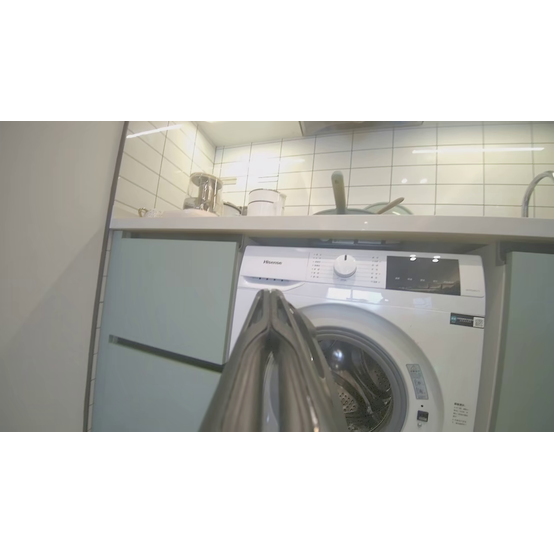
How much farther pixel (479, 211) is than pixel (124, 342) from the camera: 19 cm.
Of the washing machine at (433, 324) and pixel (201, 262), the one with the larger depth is pixel (201, 262).
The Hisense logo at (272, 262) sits 58 cm from the camera.
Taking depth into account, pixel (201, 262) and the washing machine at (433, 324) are 61 cm apart.
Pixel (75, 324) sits 74 cm from the camera.
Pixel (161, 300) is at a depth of 69 cm.
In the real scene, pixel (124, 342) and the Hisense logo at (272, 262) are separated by 63 cm, point to point.
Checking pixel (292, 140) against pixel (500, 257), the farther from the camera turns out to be pixel (292, 140).
